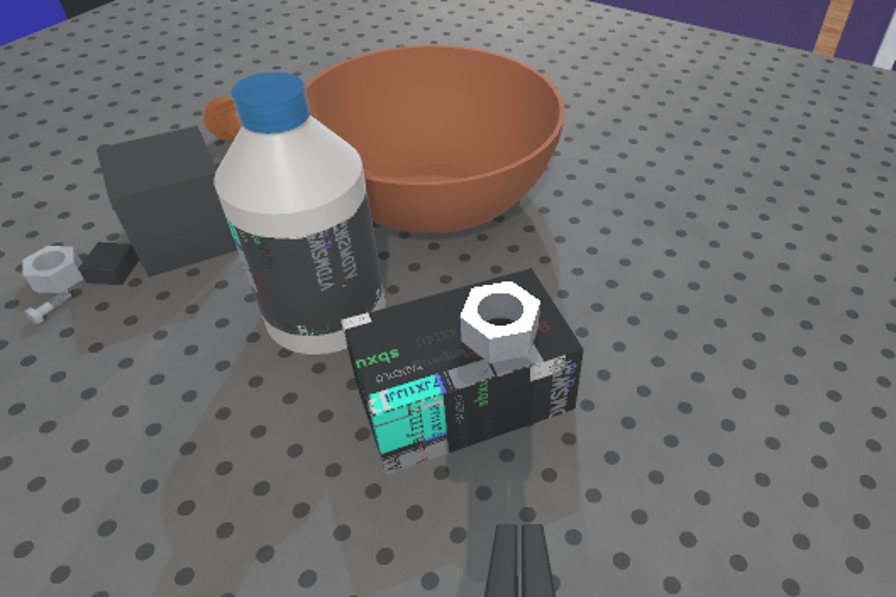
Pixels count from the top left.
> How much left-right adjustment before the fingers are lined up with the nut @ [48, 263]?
Roughly 10.9 in to the left for the nut @ [48, 263].
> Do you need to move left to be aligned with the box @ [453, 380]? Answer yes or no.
yes
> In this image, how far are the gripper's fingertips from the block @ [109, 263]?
I'd put it at 13.2 in.
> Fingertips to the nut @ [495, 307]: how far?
roughly 6.1 in
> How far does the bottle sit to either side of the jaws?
My estimate is 3.8 in to the left.
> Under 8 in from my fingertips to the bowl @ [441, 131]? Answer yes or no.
no
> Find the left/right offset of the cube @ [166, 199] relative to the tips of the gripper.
Should be 7.7 in to the left.
